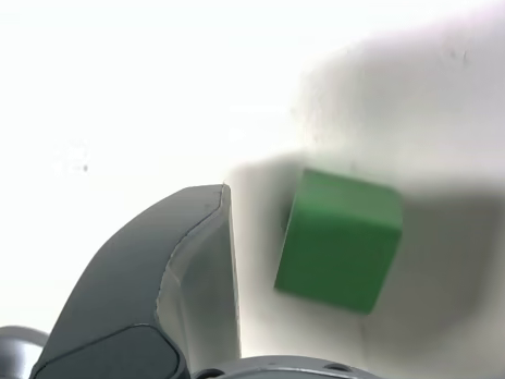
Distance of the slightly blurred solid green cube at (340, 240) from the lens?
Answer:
154 millimeters
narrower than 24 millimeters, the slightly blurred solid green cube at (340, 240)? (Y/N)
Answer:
N
